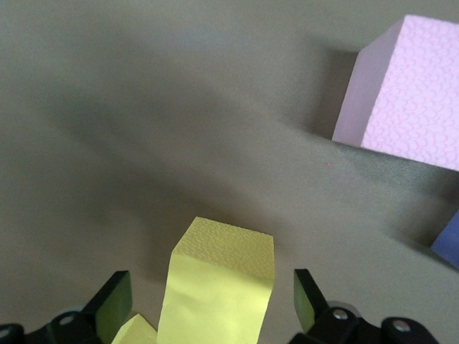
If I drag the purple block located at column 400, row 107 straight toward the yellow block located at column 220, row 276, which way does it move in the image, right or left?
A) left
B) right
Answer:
A
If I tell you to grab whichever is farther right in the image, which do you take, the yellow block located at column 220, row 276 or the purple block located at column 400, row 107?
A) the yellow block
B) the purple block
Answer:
B
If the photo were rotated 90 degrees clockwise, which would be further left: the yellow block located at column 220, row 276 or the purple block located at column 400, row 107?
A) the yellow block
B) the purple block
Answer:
A
